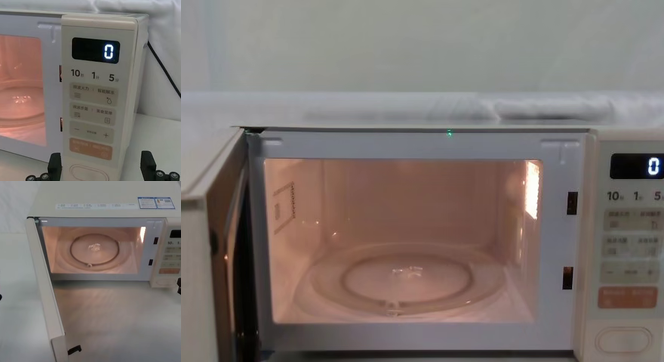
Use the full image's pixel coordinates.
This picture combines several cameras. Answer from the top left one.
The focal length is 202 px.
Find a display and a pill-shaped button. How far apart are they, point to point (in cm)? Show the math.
Display: at (96, 50), depth ≈ 21.6 cm
Pill-shaped button: at (89, 176), depth ≈ 28.5 cm
Offset across the image ≈ 16.6 cm
Depth offset = 28.5 - 21.6 = 6.9 cm
Total distance = sqrt(offset across the image^2 + depth offset^2) = sqrt(16.6^2 + 6.9^2) = 18.0 cm
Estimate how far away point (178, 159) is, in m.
0.39
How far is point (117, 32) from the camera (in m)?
0.20
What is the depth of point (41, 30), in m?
0.23
